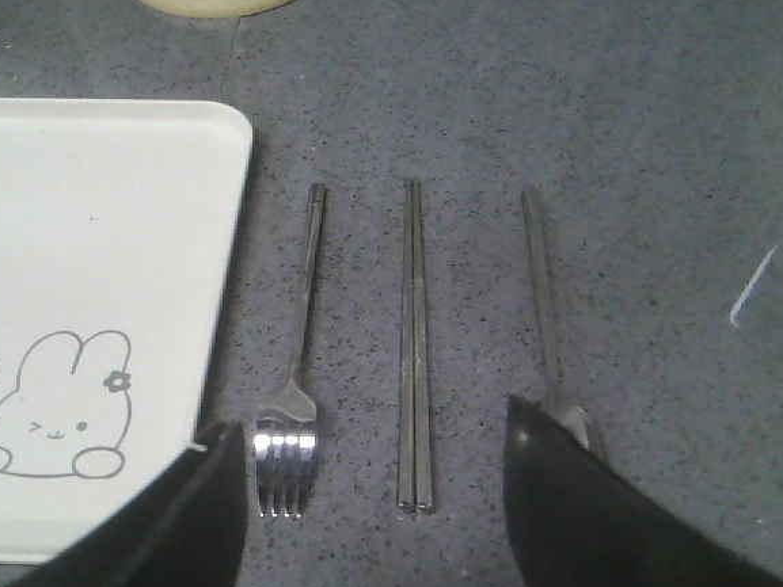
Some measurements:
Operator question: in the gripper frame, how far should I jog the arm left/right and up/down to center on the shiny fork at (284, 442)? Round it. 4 centimeters left; 9 centimeters down
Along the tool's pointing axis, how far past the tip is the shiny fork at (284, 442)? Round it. Approximately 14 centimeters
